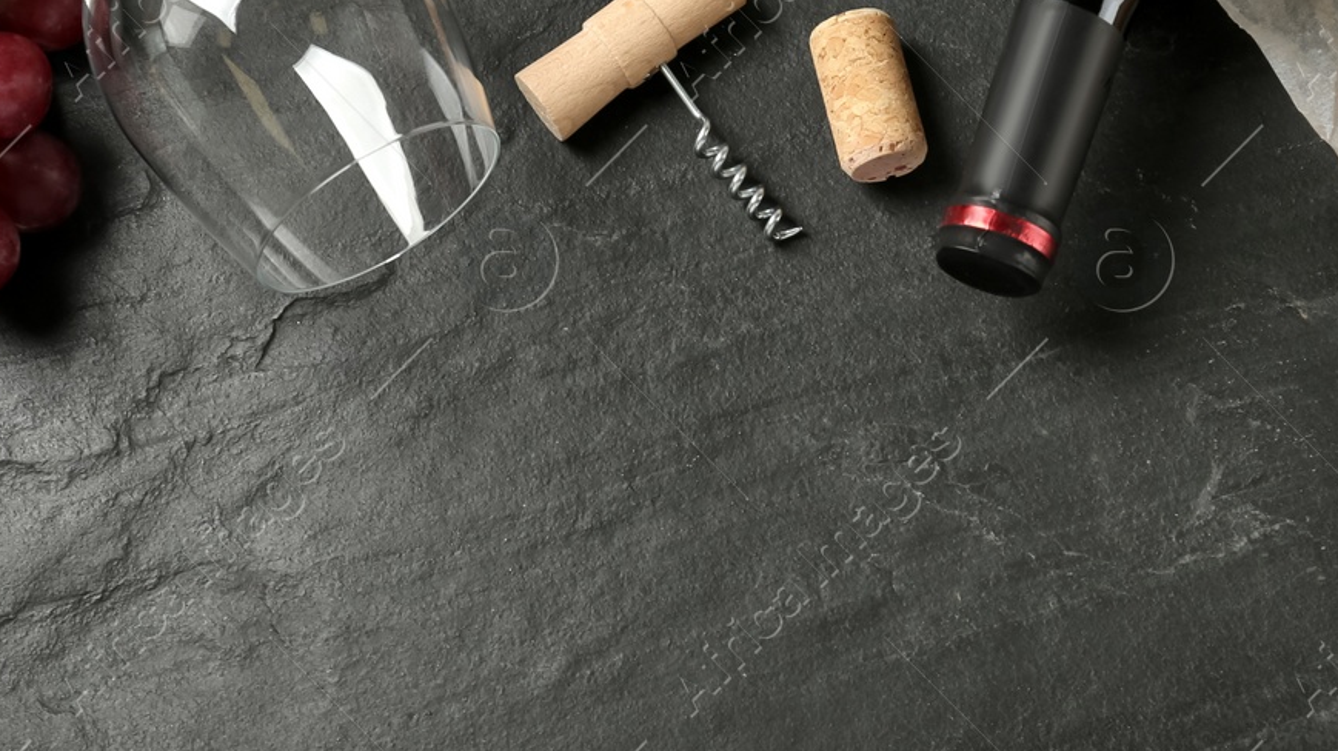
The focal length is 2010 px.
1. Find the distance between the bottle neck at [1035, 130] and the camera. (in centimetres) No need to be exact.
~53 cm.
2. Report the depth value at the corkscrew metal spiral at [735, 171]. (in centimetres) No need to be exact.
~59 cm.
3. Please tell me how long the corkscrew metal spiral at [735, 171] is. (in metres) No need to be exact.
~0.06 m.
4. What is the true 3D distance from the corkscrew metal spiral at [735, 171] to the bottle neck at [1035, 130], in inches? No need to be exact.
~4 in.
